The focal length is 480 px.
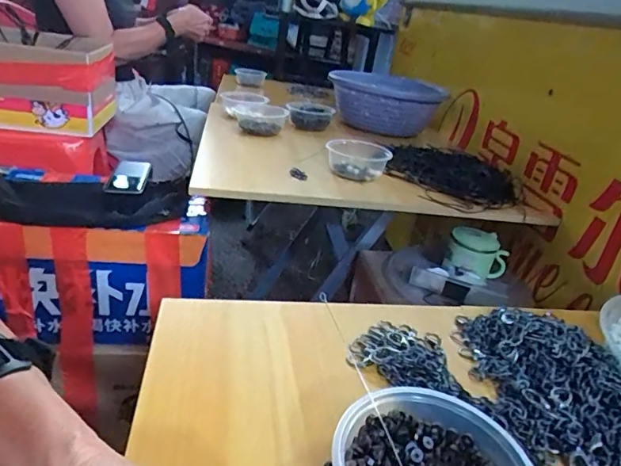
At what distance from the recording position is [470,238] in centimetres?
81.1

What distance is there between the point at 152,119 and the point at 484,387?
1161 mm

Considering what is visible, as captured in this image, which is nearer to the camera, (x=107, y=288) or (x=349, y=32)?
(x=107, y=288)

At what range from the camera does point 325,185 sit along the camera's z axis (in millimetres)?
761

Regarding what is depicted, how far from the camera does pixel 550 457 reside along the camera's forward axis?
1.084ft

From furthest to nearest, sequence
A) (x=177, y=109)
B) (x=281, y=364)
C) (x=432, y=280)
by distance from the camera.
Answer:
(x=177, y=109), (x=432, y=280), (x=281, y=364)

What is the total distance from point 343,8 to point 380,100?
37.84 inches

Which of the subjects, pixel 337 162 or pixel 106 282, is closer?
pixel 106 282

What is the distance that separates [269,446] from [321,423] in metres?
0.041

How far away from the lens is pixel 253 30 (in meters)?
2.533

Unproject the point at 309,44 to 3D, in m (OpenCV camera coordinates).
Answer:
(-0.005, -0.798, 2.031)

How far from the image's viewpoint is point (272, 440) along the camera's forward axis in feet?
1.045

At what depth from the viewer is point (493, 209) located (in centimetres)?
75.5

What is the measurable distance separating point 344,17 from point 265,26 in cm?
76.5

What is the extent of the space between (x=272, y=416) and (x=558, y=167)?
66.0 cm

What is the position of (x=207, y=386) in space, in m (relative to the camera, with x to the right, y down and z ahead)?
(-0.077, 0.114, 0.358)

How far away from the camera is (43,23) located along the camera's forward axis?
3.882 feet

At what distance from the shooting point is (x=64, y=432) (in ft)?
0.750

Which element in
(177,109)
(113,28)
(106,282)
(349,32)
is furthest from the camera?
(349,32)

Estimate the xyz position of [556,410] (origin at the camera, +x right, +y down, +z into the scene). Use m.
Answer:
(0.182, 0.131, 0.354)

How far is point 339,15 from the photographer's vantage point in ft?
5.909

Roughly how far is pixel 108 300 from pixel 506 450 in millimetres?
575

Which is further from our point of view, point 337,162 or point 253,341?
point 337,162
